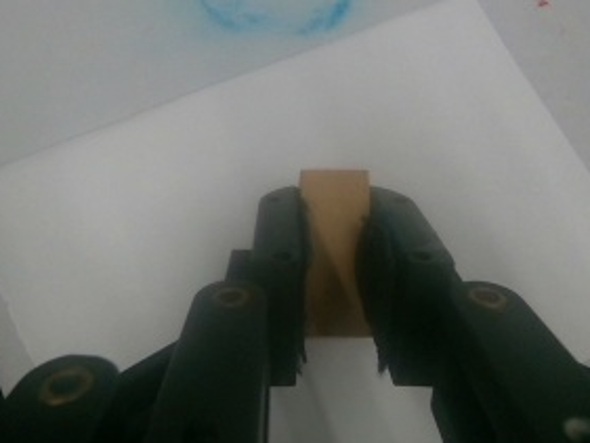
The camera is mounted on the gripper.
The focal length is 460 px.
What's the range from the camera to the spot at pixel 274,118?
approximately 12.7 centimeters
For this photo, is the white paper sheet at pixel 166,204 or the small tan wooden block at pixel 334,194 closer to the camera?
the small tan wooden block
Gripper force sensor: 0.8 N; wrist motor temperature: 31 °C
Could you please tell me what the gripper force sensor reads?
The gripper force sensor reads 0.8 N.
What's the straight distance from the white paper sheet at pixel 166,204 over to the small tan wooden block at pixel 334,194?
approximately 4.7 centimeters
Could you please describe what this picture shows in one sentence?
A black two-fingered gripper holds a tan rectangular block above a white sheet, with blue marks on the grey surface beyond it.
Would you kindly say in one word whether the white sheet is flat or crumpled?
Flat
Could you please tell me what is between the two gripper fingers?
A tan rectangular block is between the gripper fingers.
